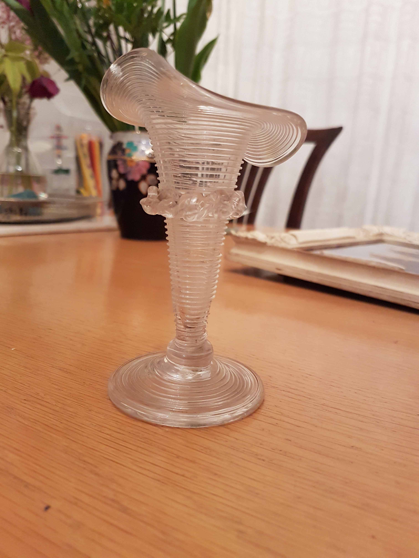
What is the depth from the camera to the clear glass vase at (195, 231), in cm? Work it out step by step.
Edges: (153, 50), (153, 424)
Physical size parallel to the image plane ~ 17.2 cm
Size in the image = 424 - 50 = 374 px
Focal length ~ 420 px
Distance from the camera = focal length * physical size / size in the image = 420 * 17.2 / 374 = 19.3 cm
